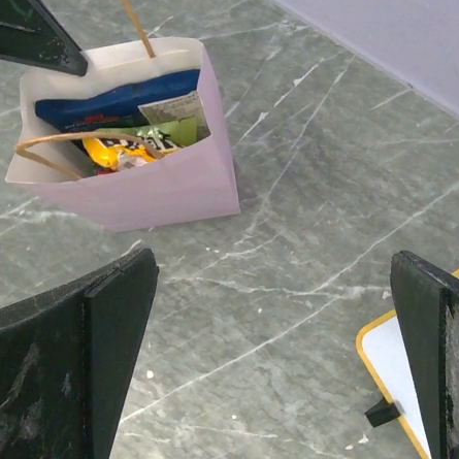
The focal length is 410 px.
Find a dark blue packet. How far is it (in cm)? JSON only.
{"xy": [111, 108], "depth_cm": 33.5}
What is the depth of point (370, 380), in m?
0.420
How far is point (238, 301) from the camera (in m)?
0.449
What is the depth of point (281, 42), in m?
0.585
